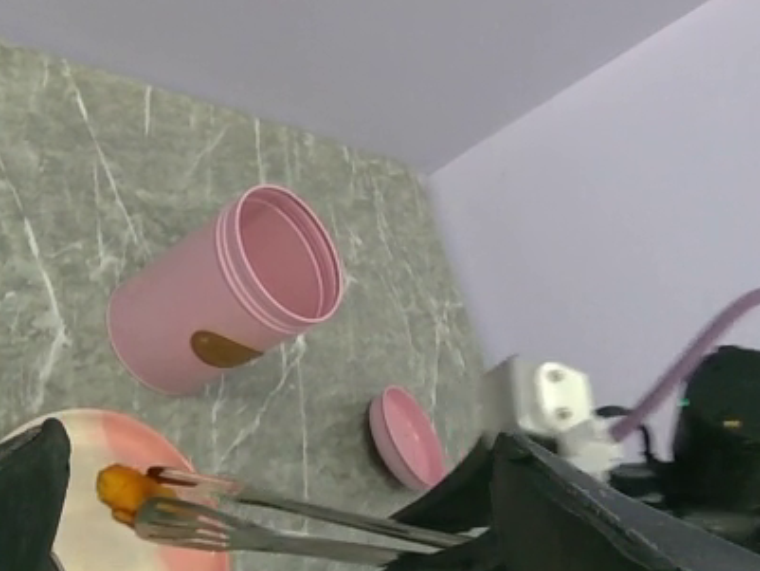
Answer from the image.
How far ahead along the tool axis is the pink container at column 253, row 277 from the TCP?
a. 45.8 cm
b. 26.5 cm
b. 26.5 cm
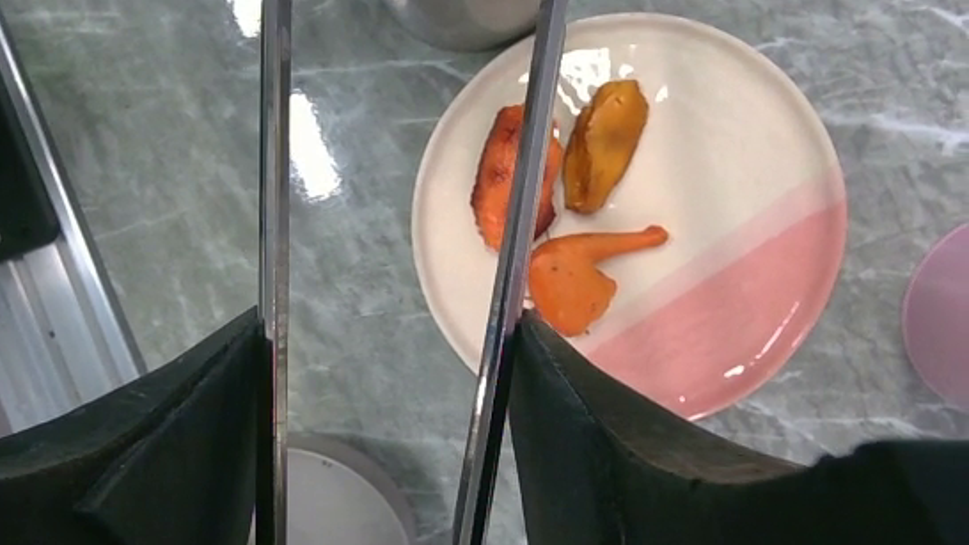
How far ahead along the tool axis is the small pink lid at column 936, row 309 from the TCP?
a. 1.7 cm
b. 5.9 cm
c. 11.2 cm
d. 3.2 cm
c. 11.2 cm
